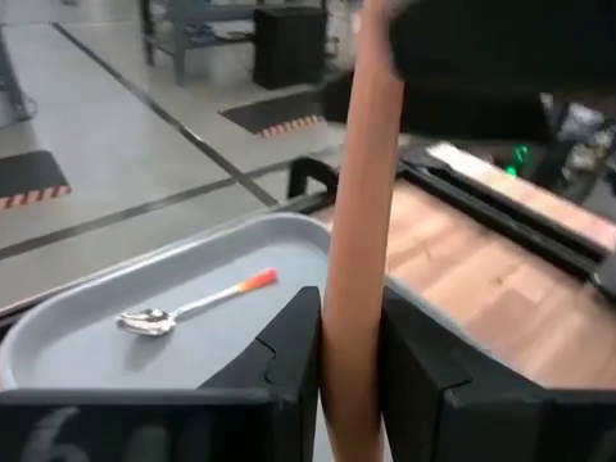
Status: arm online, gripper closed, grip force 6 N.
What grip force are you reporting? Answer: My grip force is 6 N.
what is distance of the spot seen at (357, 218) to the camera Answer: around 3.4 inches
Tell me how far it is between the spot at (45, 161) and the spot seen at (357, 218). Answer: around 103.6 inches
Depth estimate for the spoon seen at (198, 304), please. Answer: around 16.9 inches
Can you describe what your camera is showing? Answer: A dark gripper holds a long, smooth brown object over a grey tray containing a shiny utensil with an orange handle tip, with a wooden surface and a grey floor beyond.
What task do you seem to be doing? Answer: Moving a long brown object
